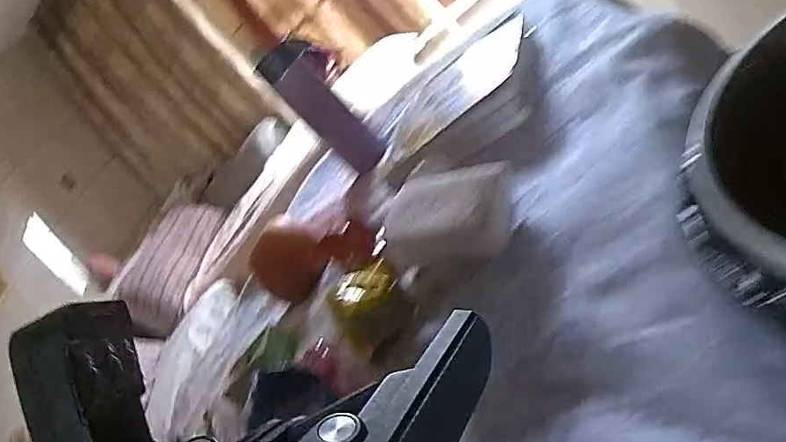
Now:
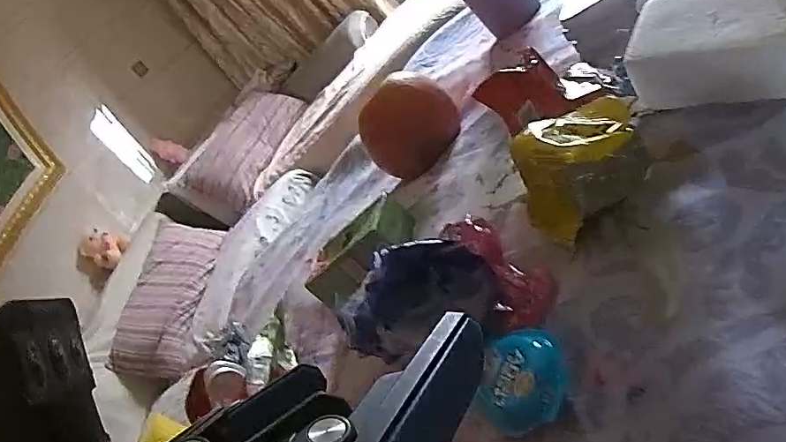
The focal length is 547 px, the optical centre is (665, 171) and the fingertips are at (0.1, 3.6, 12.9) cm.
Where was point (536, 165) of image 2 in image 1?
[340, 312]
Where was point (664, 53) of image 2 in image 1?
[402, 235]
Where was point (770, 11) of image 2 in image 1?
[463, 200]
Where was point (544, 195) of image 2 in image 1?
[351, 331]
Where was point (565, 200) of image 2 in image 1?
[361, 335]
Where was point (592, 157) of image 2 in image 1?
[365, 309]
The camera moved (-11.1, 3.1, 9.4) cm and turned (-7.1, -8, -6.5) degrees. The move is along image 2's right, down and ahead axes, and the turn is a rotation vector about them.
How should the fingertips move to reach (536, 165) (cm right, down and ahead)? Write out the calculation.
In image 1: (340, 312)
Lens distortion: too large to triangulate
Estimated depth ≈ 22.5 cm
Right of the camera = (x − centre x) × depth ÷ focal length = (536 − 665) × 22.5 ÷ 547 = -5.3 cm
Down from the camera = (y − centre y) × depth ÷ focal length = (165 − 171) × 22.5 ÷ 547 = -0.2 cm
From the fingertips = (right, down, depth) − fingertips = (-5.3, -0.2, 22.5) − (0.1, 3.6, 12.9) = (-5.4, -3.8, 9.6) cm
Is that point where the fingertips would close? no
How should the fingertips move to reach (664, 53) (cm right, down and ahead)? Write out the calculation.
In image 1: (402, 235)
Lens distortion: too large to triangulate
Estimated depth ≈ 21.8 cm
Right of the camera = (x − centre x) × depth ÷ focal length = (664 − 665) × 21.8 ÷ 547 = 0.0 cm
Down from the camera = (y − centre y) × depth ÷ focal length = (53 − 171) × 21.8 ÷ 547 = -4.7 cm
From the fingertips = (right, down, depth) − fingertips = (0.0, -4.7, 21.8) − (0.1, 3.6, 12.9) = (-0.1, -8.3, 8.9) cm
Is that point where the fingertips would close? no
